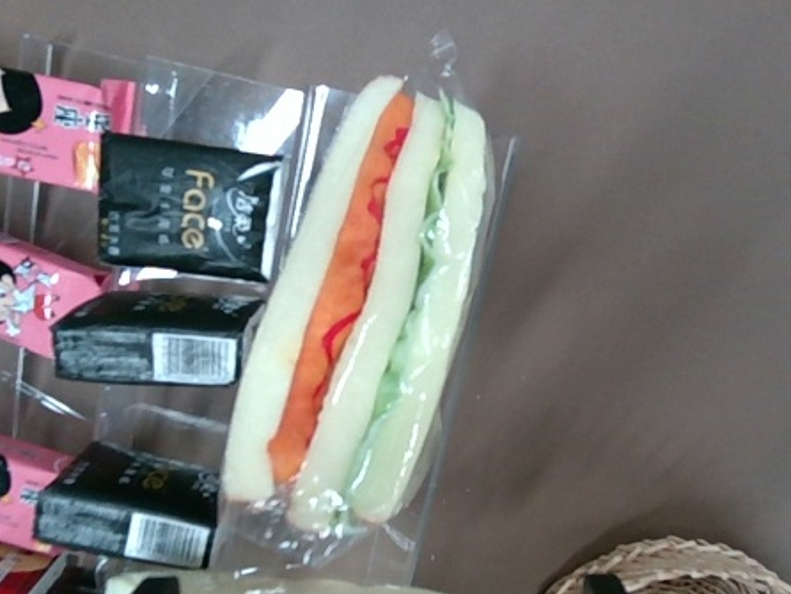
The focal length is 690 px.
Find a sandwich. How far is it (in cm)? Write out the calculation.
Location: (366, 309)
Edge pixels: (277, 281), (457, 337)
Span in pixels = √((457 − 277)² + (337 − 281)²) = 189 px
Real span ≈ 5.2 cm
Depth = focal length × real span / span in pixels = 690 × 5.2 / 189 = 19.0 cm
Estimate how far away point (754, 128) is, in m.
0.395
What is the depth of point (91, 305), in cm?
27.3
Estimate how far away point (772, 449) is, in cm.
44.4
